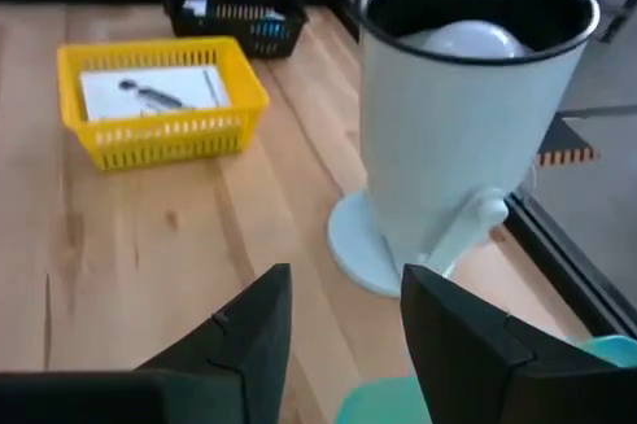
<question>Report the depth value at the teal bin seen at column 384, row 422. Answer in a sentence.</question>
<answer>I'd estimate 24.7 centimeters.</answer>
<question>Set the gripper width for the yellow bin seen at column 130, row 143: how wide is it? Answer in a sentence.</question>
<answer>It's about 15.3 centimeters across.</answer>
<question>Please compute the straight-line distance between the yellow bin seen at column 130, row 143 and the white card seen at column 132, row 92. Answer in a sentence.</question>
<answer>The distance is about 5.7 centimeters.</answer>
